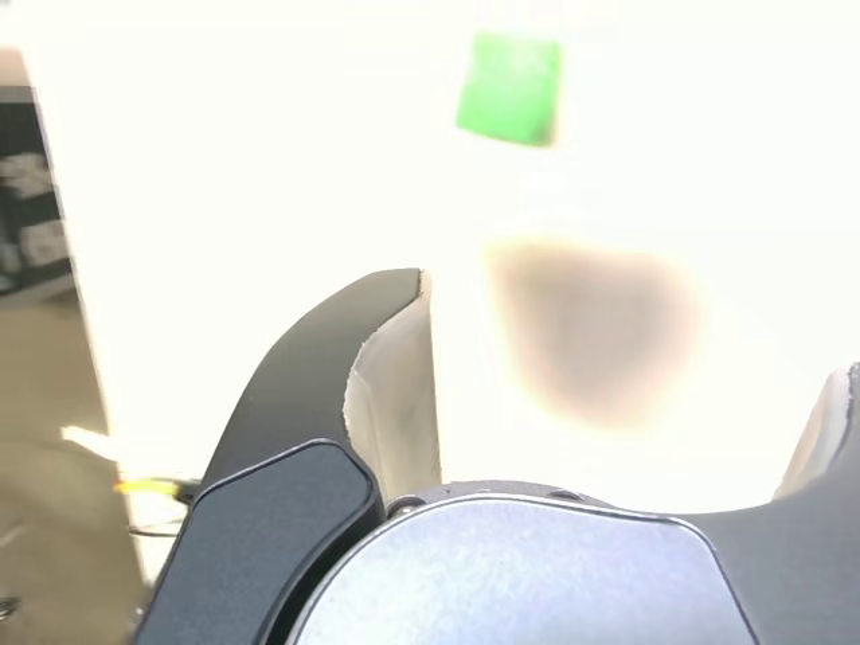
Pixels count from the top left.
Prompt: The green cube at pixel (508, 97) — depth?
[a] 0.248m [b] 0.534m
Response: [a]

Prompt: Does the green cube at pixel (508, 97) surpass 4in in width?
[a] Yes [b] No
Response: [b]

